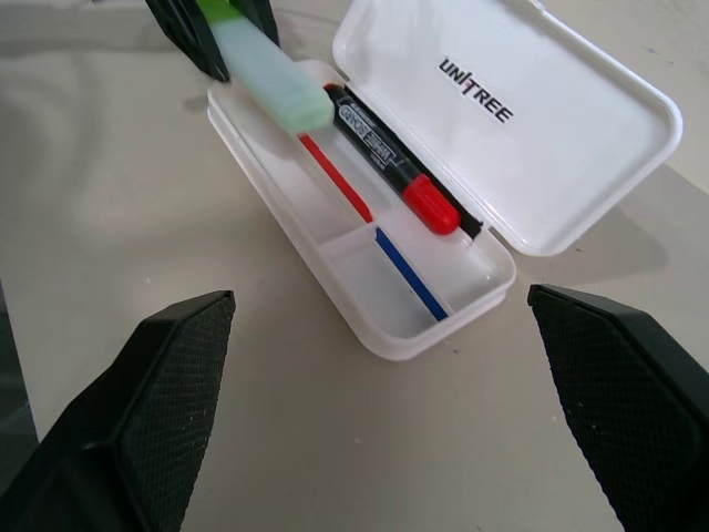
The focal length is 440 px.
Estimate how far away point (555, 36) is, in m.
0.201
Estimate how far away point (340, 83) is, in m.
0.284
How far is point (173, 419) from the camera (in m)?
0.068
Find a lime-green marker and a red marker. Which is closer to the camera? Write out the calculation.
Lime-green marker: pixel (299, 111), depth ≈ 21.4 cm
Red marker: pixel (394, 166), depth ≈ 24.7 cm
Comparison: 21.4 < 24.7
Closer: lime-green marker
